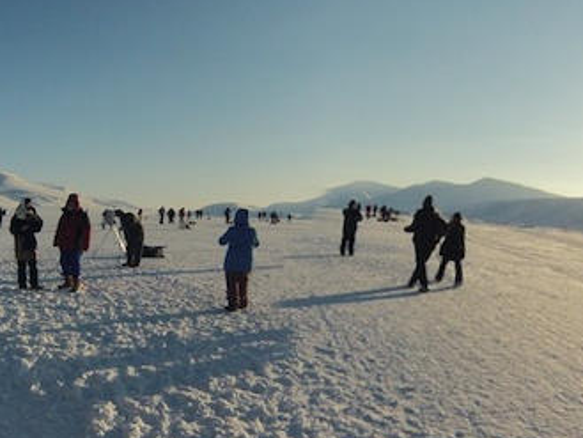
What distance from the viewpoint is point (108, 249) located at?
24189 mm

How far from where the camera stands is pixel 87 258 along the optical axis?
19.8m

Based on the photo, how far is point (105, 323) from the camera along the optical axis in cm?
961

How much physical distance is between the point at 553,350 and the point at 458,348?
1209mm

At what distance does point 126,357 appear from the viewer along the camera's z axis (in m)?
7.82

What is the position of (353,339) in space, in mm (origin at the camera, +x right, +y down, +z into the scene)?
(671, 1646, 9557)

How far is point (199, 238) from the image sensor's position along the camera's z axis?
3068 centimetres

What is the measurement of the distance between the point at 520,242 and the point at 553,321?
81.1 feet

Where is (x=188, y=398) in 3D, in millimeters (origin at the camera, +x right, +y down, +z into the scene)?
(-1072, 1764, 6529)

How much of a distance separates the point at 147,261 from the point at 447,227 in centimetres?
817

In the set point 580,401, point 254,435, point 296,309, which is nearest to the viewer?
point 254,435

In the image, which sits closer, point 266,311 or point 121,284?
point 266,311

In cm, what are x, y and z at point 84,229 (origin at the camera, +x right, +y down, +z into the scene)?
(-405, 21, 1237)

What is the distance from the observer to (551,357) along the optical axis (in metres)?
9.21

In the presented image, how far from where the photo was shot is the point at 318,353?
8.65 meters

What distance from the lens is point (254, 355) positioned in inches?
328

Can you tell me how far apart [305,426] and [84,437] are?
6.33 feet

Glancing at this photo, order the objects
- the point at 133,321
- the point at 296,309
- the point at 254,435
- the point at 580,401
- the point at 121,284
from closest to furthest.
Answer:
1. the point at 254,435
2. the point at 580,401
3. the point at 133,321
4. the point at 296,309
5. the point at 121,284

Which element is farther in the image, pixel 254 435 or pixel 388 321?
pixel 388 321

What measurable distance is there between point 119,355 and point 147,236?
76.2 ft

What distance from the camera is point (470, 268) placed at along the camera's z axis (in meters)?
19.8

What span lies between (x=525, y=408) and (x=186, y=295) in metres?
7.05

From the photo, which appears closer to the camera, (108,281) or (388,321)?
(388,321)
